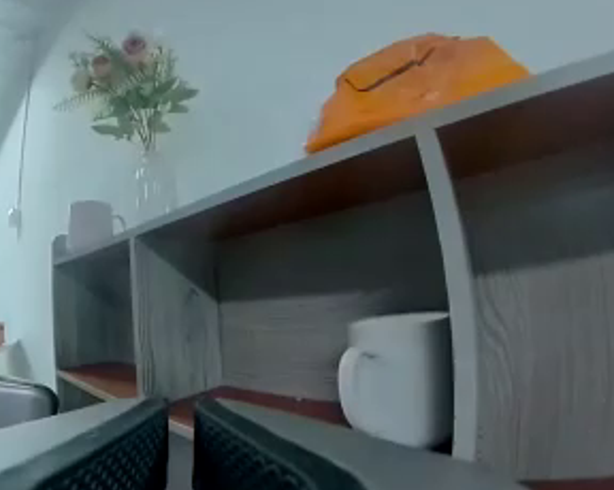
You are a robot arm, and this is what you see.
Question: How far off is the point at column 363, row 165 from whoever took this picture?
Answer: about 235 millimetres

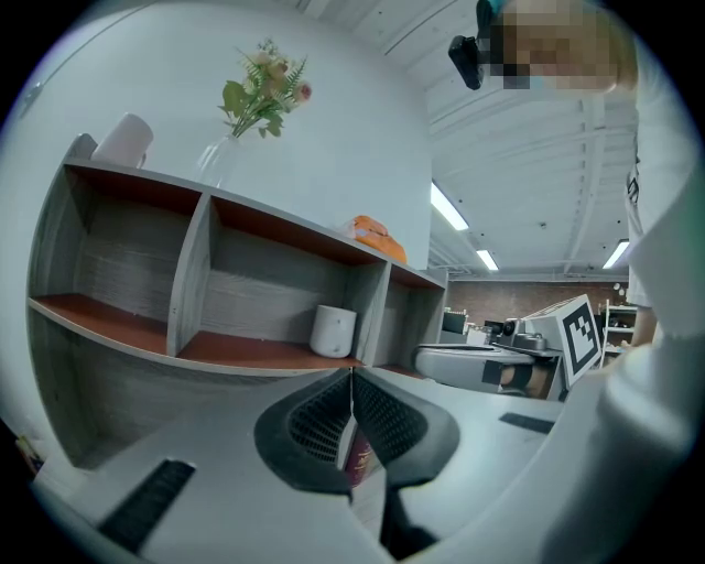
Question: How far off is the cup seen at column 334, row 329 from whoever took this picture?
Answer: about 301 millimetres

